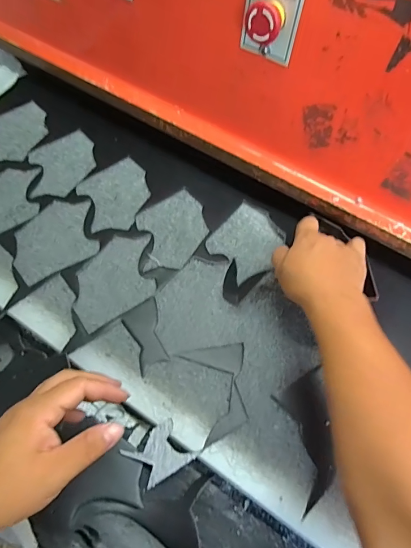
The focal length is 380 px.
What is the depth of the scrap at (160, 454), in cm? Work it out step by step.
Edge pixels: (147, 487), (200, 451)
Real size: about 6.8 cm
Size in the image = sqrt((200 - 147)^2 + (487 - 451)^2) = 64 px
Distance from the camera = focal length * real size / size in the image = 380 * 6.8 / 64 = 40.4 cm
